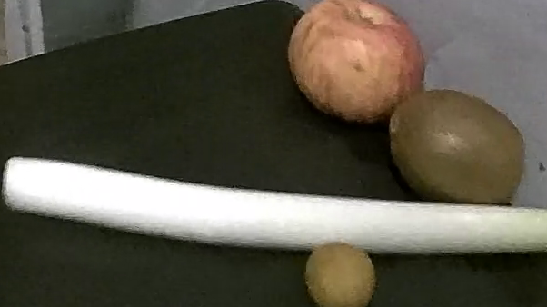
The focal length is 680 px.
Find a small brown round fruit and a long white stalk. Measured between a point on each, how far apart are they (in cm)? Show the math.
Small brown round fruit: pixel (339, 279), depth: about 24.8 cm
Long white stalk: pixel (287, 215), depth: about 26.4 cm
Difference across the image: about 3.0 cm
Depth difference = 26.4 - 24.8 = 1.6 cm
Distance = sqrt(difference across the image^2 + depth difference^2) = sqrt(3.0^2 + 1.6^2) = 3.4 cm
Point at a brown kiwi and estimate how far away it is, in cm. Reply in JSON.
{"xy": [457, 147], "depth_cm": 28.0}
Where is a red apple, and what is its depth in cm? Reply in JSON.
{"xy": [355, 59], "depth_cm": 30.6}
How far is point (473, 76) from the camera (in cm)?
31.6
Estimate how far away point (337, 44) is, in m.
0.309
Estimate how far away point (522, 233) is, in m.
0.278
